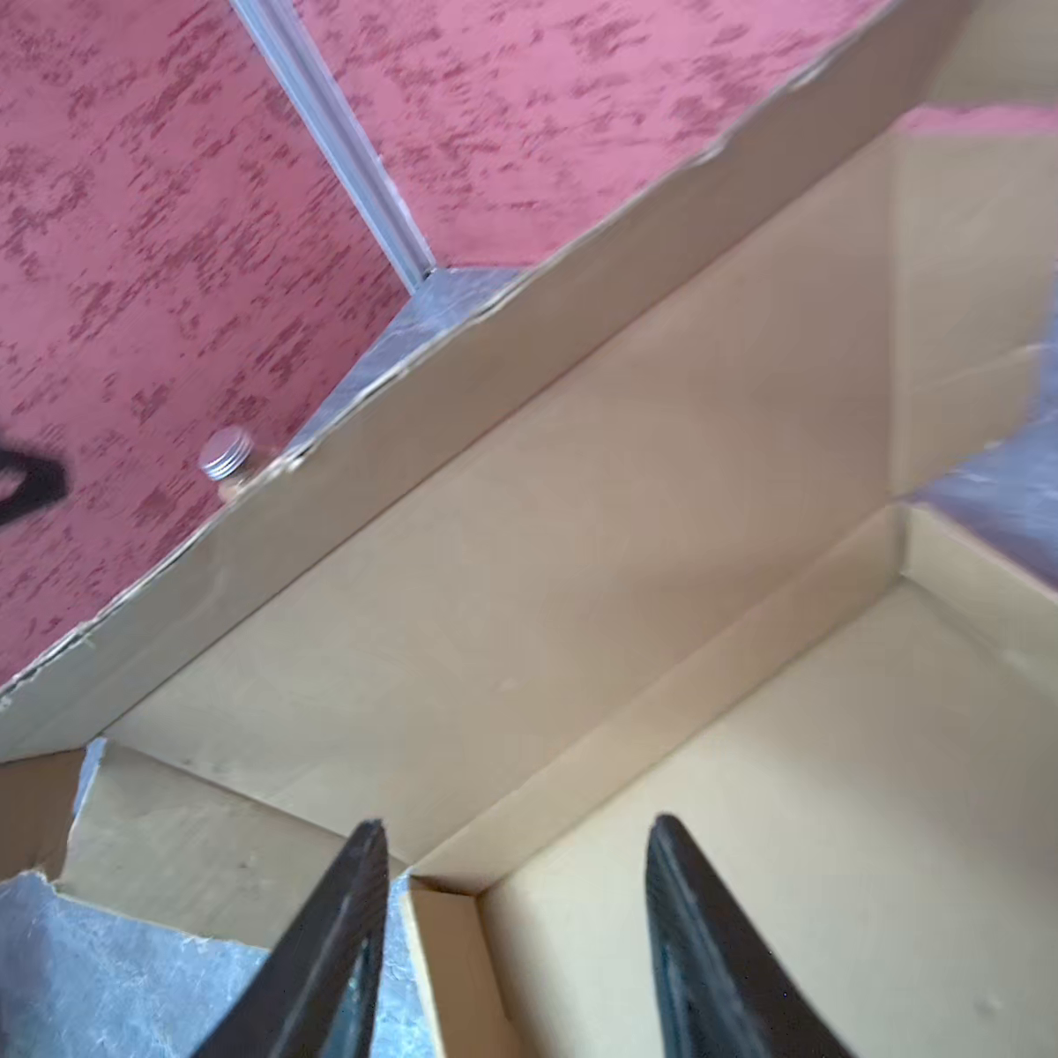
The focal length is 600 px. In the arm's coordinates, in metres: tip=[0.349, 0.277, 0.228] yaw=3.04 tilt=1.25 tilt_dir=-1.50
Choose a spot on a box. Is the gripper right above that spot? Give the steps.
Box: at (592, 592)
Spot straight below the gripper: (744, 996)
Error right in the image ~ -0.002 m
Error up in the image ~ 0.095 m
Image right, in the arm's axes = (cos(yaw), sin(yaw)) = (cos(3.04), sin(3.04)) = (-0.995, 0.101)
Image up, in the arm's axes = (-sin(yaw), cos(yaw)) = (-0.101, -0.995)
Move = error right * image right + error up * image up = -0.002 * (-0.995, 0.101) + 0.095 * (-0.101, -0.995) = (-0.008, -0.095) m
Target = tip + move = (0.349, 0.277) + (-0.008, -0.095) = (0.341, 0.182) m
Length of the move = sqrt((-0.008)**2 + (-0.095)**2) = 0.095 m
Lined up (within 0.02 m)? 0.095 >= 0.02, so no
